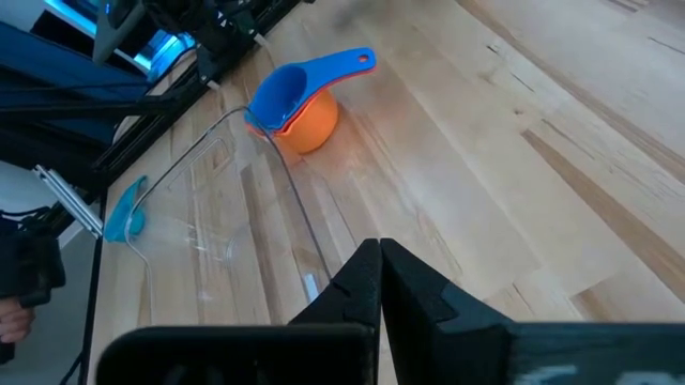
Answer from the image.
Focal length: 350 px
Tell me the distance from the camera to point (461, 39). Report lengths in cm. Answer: 32.7 centimeters.
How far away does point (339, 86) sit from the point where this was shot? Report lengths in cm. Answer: 39.6 centimeters.
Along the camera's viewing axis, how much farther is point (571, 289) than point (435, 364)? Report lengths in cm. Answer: 15.0 centimeters.
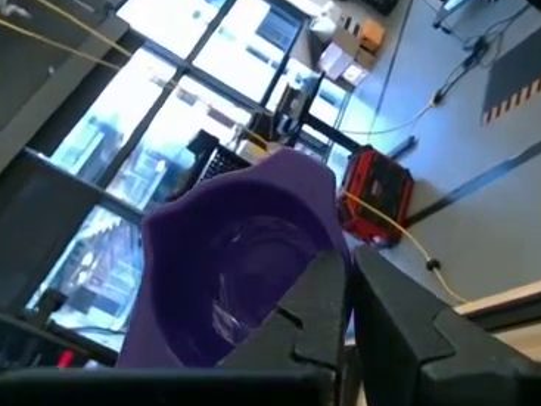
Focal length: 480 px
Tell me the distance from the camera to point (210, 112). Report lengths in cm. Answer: 408.0 centimeters.
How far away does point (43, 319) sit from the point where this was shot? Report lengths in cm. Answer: 117.4 centimeters.
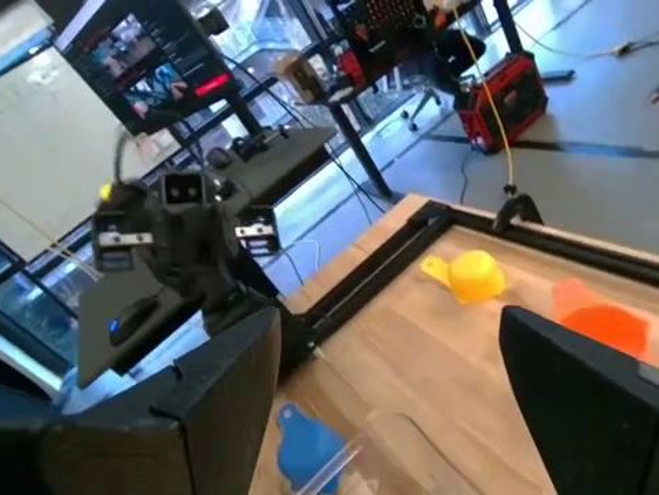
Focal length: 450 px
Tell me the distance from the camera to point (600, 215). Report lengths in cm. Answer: 175.2 centimeters.
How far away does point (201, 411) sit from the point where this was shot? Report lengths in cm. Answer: 6.3 centimeters.
